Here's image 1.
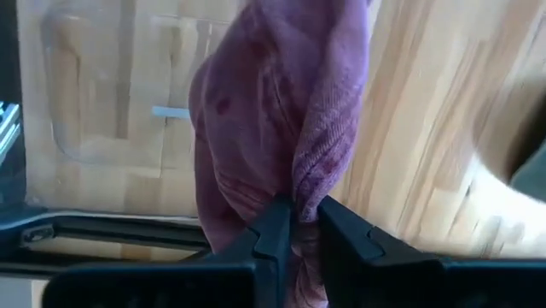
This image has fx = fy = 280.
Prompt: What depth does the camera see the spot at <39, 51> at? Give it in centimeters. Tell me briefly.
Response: The camera is 24.5cm from the spot at <39, 51>.

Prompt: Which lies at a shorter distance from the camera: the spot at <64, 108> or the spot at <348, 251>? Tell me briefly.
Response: The spot at <348, 251> sits closer.

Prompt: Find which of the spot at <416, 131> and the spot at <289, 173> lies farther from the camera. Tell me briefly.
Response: The spot at <416, 131>, it's more distant.

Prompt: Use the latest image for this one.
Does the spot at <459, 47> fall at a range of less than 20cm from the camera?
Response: no

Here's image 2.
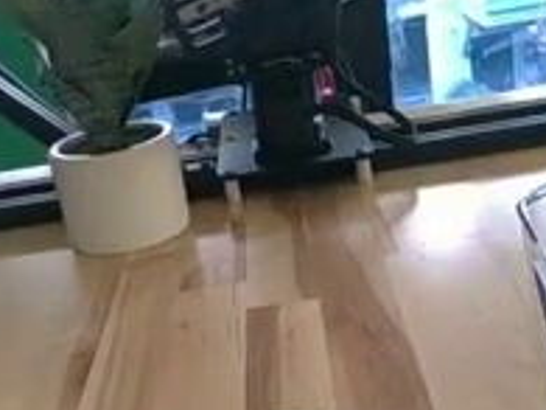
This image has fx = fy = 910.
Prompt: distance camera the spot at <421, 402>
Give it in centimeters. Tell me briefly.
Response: The camera is 42.6cm from the spot at <421, 402>.

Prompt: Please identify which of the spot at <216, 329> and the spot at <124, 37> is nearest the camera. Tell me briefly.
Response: I'd say the spot at <216, 329>.

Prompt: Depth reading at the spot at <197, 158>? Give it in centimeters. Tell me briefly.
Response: Depth: 81.1cm.

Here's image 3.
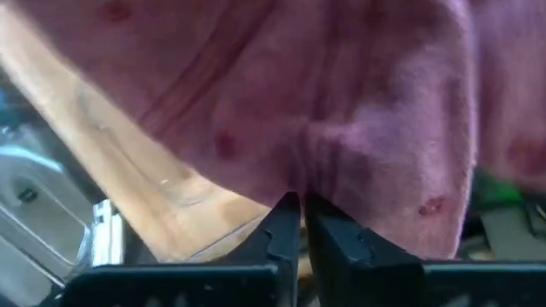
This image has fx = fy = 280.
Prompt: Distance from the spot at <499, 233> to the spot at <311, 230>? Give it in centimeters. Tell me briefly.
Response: Somewhere around 22.4cm.

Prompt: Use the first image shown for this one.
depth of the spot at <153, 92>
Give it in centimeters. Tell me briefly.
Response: Around 26.8cm.

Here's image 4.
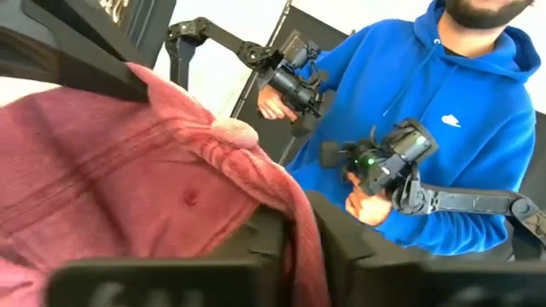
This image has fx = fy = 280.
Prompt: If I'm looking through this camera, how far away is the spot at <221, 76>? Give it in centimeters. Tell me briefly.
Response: Around 234.3cm.

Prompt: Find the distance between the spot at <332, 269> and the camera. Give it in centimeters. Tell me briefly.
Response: Its depth is about 7.5cm.

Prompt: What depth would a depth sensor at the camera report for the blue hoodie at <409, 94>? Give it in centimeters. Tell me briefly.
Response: 58.6cm, roughly.

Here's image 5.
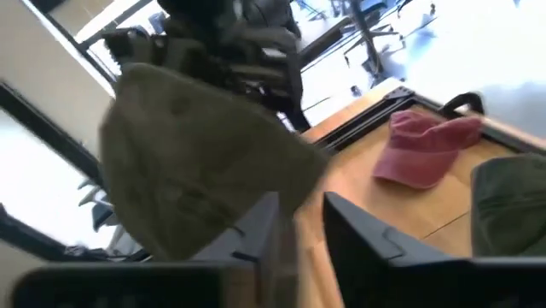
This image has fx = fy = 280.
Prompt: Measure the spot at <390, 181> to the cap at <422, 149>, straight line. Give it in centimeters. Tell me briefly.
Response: Somewhere around 8.9cm.

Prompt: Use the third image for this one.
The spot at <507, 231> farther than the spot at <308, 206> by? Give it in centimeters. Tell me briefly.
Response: The spot at <507, 231> sits 13.1cm further back.

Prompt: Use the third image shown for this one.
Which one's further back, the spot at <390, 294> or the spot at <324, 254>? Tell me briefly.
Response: The spot at <324, 254> is deeper.

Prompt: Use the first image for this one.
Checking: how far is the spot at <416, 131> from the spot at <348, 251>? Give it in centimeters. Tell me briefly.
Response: roughly 29.1cm

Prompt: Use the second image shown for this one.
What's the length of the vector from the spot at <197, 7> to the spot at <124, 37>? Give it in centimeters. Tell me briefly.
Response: approx 7.3cm

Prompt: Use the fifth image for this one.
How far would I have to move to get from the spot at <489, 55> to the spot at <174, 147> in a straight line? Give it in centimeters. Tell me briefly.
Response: Close to 279.0cm.

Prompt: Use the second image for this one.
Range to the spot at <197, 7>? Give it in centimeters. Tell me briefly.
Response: That's 61.2cm.

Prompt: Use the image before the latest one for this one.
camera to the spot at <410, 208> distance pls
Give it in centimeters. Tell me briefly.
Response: Approximately 48.8cm.

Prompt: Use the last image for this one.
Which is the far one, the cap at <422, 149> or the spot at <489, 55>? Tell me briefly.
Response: It would be the spot at <489, 55>.

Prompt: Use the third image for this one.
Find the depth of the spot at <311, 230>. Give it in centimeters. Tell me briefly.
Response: Looks like 9.4cm.

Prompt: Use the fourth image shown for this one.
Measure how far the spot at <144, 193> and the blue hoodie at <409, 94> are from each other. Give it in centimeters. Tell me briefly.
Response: Close to 59.0cm.

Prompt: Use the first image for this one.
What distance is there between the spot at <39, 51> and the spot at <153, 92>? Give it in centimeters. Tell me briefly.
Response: Best guess: 10.2cm.

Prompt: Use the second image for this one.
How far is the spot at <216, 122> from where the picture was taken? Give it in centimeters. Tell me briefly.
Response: About 84.0cm from the camera.

